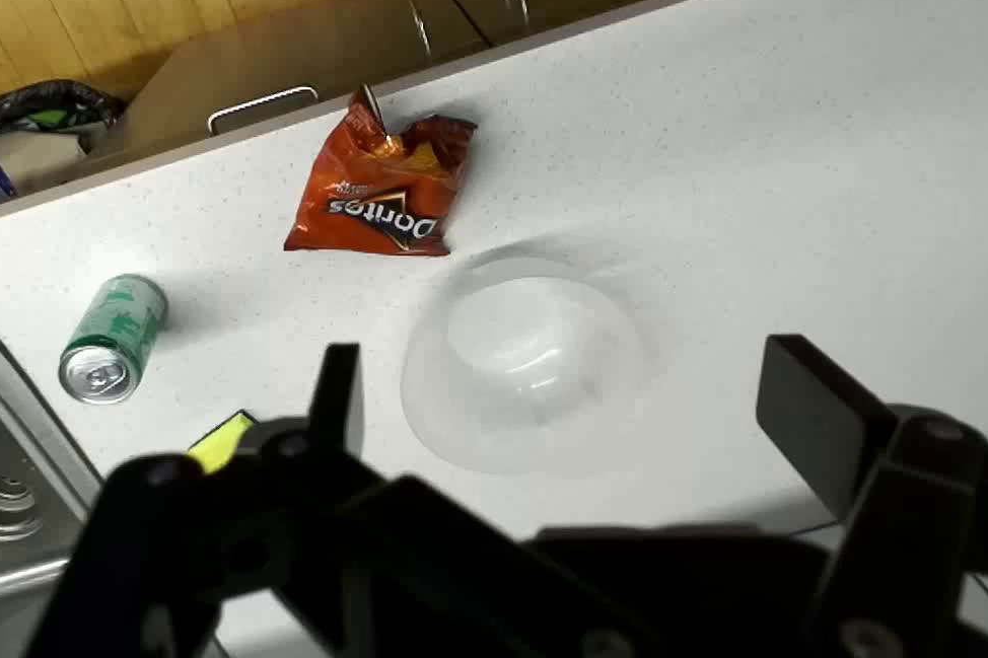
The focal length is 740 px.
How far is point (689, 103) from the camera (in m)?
0.572
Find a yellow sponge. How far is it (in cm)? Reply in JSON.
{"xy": [215, 441], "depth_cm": 69.9}
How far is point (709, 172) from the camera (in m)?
0.605
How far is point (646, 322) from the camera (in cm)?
67.9
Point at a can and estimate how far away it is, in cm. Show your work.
Position in the image: (112, 342)
Endpoints: (78, 325), (149, 353)
Size in pixels = √((149 − 78)² + (353 − 325)²) = 76 px
Real size ≈ 5.3 cm
Distance from the camera = focal length × real size ÷ size in pixels = 740 × 5.3 ÷ 76 = 51.6 cm
